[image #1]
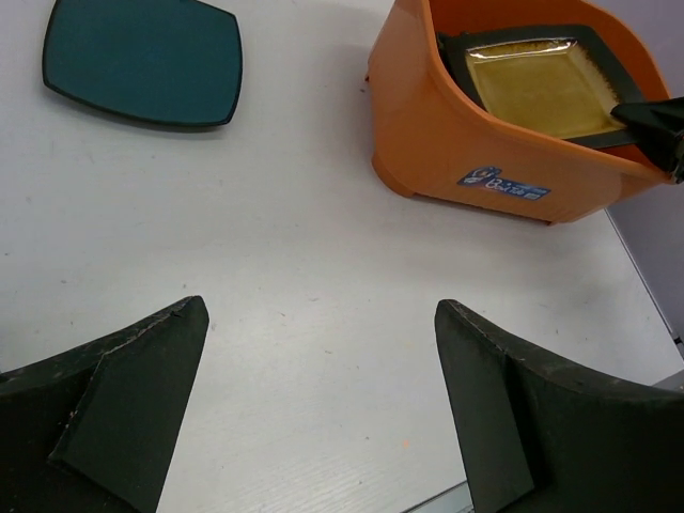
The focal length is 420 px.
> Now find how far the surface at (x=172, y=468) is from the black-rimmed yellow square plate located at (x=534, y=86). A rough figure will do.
around 547 mm
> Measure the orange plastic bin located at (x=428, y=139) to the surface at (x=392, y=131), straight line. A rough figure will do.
around 54 mm
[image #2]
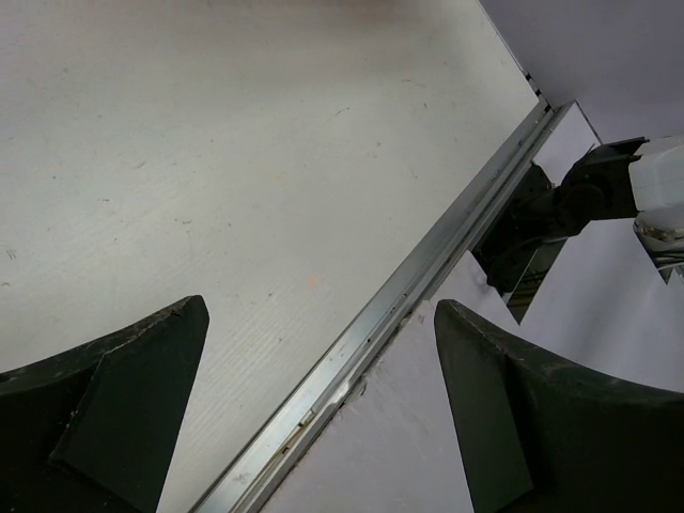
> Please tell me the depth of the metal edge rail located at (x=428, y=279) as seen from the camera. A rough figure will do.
around 438 mm
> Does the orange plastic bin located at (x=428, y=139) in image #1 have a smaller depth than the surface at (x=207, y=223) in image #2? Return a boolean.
false
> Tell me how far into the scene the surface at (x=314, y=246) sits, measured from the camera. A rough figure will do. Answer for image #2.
around 375 mm
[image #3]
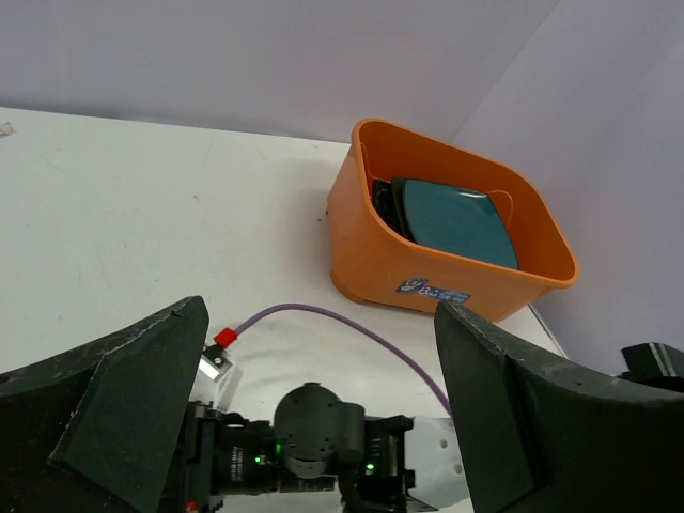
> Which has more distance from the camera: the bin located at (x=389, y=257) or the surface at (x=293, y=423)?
the bin located at (x=389, y=257)
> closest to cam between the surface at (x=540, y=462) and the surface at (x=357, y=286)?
the surface at (x=540, y=462)
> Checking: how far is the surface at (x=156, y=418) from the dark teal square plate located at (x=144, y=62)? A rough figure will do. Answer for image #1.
around 431 mm
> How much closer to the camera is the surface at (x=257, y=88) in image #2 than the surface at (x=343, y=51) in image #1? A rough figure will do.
203 mm
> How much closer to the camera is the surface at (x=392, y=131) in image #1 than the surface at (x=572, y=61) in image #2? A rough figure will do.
176 mm
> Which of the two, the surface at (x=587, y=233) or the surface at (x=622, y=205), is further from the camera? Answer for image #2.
the surface at (x=587, y=233)
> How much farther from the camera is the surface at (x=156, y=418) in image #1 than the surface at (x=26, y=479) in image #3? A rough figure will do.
43 mm
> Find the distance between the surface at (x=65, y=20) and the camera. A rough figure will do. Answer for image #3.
around 541 mm
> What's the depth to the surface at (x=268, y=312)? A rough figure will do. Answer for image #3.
around 567 mm
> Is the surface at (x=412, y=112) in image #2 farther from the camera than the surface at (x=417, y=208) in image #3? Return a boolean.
false
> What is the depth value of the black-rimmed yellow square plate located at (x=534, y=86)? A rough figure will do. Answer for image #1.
around 496 mm
